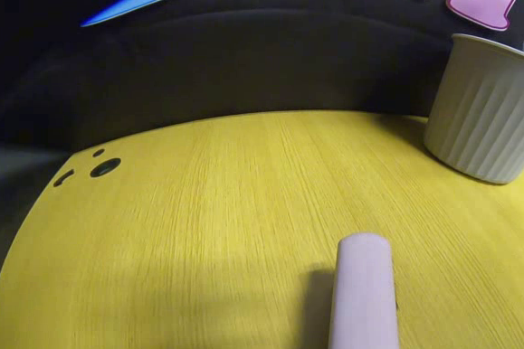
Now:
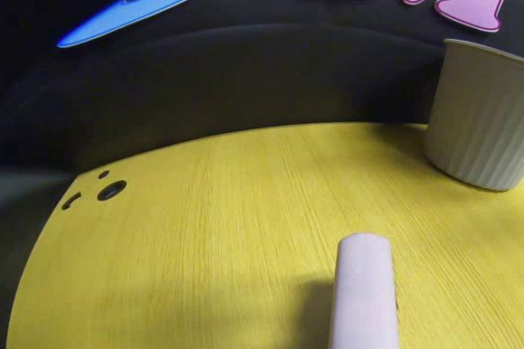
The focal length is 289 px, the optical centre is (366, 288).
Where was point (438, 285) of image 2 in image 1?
[438, 270]
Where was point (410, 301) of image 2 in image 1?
[410, 285]
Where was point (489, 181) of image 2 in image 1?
[488, 173]
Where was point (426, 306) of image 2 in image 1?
[426, 290]
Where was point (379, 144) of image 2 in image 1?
[380, 133]
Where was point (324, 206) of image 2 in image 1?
[323, 189]
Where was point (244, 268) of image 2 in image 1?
[239, 246]
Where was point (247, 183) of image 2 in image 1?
[245, 164]
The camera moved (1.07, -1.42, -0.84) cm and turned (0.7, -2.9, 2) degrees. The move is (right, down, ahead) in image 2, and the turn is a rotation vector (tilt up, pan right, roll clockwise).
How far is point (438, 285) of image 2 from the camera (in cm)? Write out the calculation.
In image 1: (438, 270)
Lens distortion: small
With the camera's turn undone = (438, 270) rotated by (-0.7, 2.9, -2) degrees = (453, 271)
Disparity in x = 453 - 438 = 15 px
Pixels from centre = 453 - 366 = 87 px
Depth = (focal length · move right - pixels from centre · move ahead) / disparity = (289 · 1.07 - 87 · (-0.84)) / 15 = (309.23 - (-73.08)) / 15 = 382.31 / 15 = 25.5 cm
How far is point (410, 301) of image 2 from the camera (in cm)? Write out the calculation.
In image 1: (410, 285)
Lens distortion: small
With the camera's turn undone = (410, 285) rotated by (-0.7, 2.9, -2) degrees = (425, 287)
Disparity in x = 425 - 410 = 15 px
Pixels from centre = 425 - 366 = 59 px
Depth = (focal length · move right - pixels from centre · move ahead) / disparity = (289 · 1.07 - 59 · (-0.84)) / 15 = (309.23 - (-49.56)) / 15 = 358.79 / 15 = 23.9 cm
